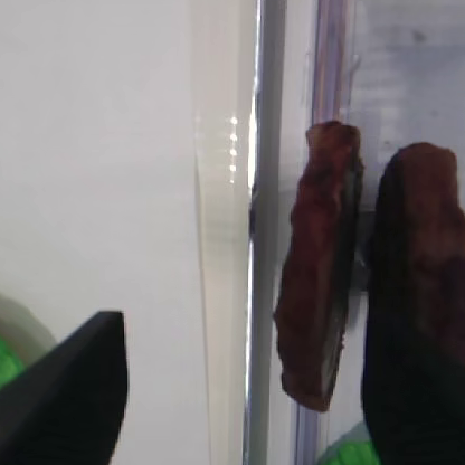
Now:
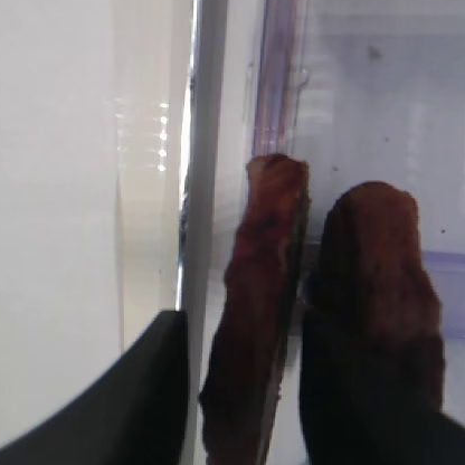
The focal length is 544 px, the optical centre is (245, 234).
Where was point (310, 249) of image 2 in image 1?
[366, 216]
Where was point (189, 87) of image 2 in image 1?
[255, 75]
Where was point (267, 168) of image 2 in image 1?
[323, 132]
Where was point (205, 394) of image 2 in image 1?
[278, 312]
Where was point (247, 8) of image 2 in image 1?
[304, 4]
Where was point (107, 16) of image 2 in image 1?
[185, 20]
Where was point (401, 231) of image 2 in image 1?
[441, 178]
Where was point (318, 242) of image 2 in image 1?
[372, 209]
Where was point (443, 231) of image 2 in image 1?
out of view
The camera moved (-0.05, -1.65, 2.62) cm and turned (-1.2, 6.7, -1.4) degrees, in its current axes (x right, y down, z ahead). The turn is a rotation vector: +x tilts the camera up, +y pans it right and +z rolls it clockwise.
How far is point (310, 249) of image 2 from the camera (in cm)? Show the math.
In image 1: (366, 216)
Lens distortion: small
With the camera's turn undone = (366, 216) rotated by (1.2, -6.7, 1.4) degrees = (301, 207)
Shift in y = 207 - 249 = -42 px
Pixels from centre = 207 - 234 = -27 px
Depth = (focal length × move down - pixels from centre × move ahead) / shift = (544 × (-1.65) - (-27) × 2.62) / (-42) = (-897.6 - (-70.74)) / (-42) = -826.86 / (-42) = 19.7 cm
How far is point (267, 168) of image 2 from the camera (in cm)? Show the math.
In image 1: (323, 132)
Lens distortion: small
With the camera's turn undone = (323, 132) rotated by (1.2, -6.7, 1.4) degrees = (262, 122)
Shift in y = 122 - 168 = -46 px
Pixels from centre = 122 - 234 = -112 px
Depth = (focal length × move down - pixels from centre × move ahead) / shift = (544 × (-1.65) - (-112) × 2.62) / (-46) = (-897.6 - (-293.44)) / (-46) = -604.16 / (-46) = 13.1 cm
